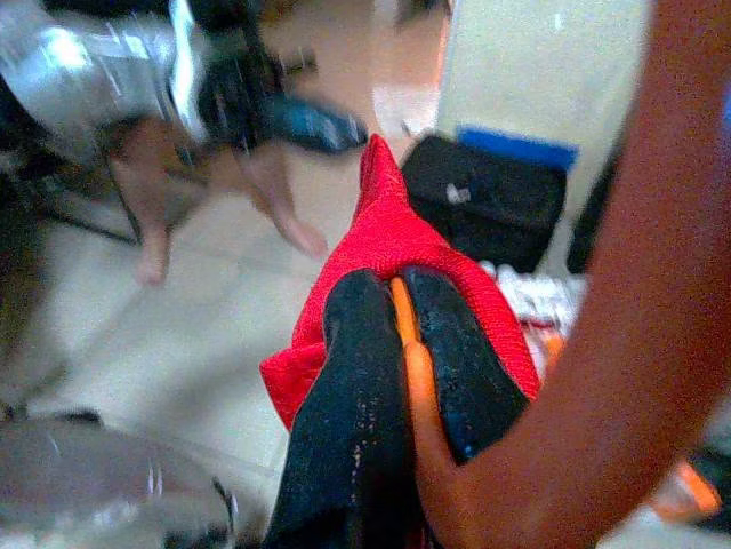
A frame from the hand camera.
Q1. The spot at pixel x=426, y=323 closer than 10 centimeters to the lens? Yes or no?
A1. yes

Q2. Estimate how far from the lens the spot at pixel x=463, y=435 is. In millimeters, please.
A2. It's about 62 millimeters away.

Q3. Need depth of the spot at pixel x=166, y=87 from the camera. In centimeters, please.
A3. 30.7 centimeters from the camera.

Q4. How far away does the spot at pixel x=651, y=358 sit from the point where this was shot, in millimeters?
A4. The spot at pixel x=651, y=358 sits about 50 millimeters away.

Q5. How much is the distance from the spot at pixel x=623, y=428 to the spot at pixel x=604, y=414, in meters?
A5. About 0.002 meters apart.

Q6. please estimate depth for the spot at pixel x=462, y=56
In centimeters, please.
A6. About 116.2 centimeters from the camera.

